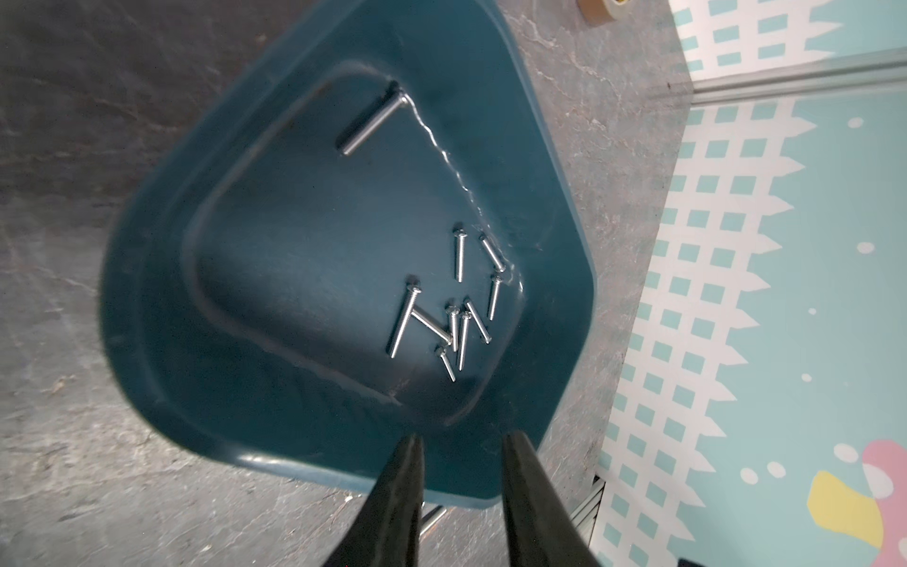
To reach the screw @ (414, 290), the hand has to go left.
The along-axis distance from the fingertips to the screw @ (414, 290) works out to 0.10 metres.
